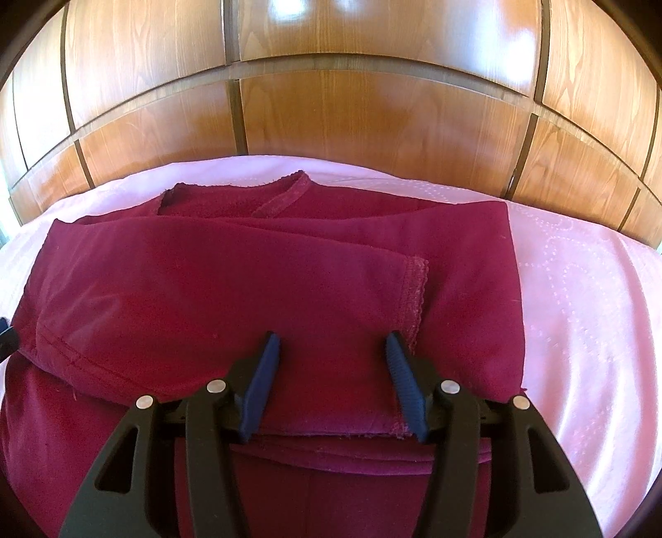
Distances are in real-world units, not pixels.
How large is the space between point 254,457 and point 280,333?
62 mm

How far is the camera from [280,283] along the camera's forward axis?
0.414 ft

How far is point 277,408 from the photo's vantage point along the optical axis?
9.6 centimetres

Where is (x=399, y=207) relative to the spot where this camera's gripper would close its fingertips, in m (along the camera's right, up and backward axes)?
(0.051, 0.089, -0.057)

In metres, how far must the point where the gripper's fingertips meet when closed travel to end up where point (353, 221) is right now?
0.08

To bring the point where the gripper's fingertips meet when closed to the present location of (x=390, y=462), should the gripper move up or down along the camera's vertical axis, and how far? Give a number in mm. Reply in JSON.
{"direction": "down", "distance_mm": 44}

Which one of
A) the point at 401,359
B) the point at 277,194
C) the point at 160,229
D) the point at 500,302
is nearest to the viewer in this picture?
the point at 401,359

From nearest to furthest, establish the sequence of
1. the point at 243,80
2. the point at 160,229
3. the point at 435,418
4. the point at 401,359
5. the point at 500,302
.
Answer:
1. the point at 435,418
2. the point at 401,359
3. the point at 500,302
4. the point at 160,229
5. the point at 243,80

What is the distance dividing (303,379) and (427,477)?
0.246 feet

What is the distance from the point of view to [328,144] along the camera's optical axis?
0.29 metres

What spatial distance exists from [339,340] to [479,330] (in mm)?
70

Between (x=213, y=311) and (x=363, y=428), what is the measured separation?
0.302 feet

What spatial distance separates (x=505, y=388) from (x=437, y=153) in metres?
0.28

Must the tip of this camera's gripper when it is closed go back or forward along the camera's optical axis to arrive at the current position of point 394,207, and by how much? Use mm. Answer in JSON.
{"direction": "forward", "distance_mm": 57}

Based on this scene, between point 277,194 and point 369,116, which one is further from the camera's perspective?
point 369,116

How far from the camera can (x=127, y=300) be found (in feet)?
0.40

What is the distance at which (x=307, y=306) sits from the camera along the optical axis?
0.12m

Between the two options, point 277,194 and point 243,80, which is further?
point 243,80

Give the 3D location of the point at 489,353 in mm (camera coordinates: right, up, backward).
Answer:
(76, -37, -102)

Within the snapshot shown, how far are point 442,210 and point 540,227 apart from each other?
0.17 metres

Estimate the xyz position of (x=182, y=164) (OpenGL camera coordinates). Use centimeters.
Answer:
(-21.0, 15.8, -29.3)

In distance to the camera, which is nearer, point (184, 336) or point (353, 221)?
point (184, 336)

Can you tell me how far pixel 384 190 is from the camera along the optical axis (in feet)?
0.79

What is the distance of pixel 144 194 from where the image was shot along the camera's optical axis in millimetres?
257

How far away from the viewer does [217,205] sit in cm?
19.0

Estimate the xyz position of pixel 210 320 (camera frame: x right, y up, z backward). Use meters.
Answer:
(-0.062, -0.022, -0.121)

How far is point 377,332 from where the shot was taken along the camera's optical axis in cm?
11.7
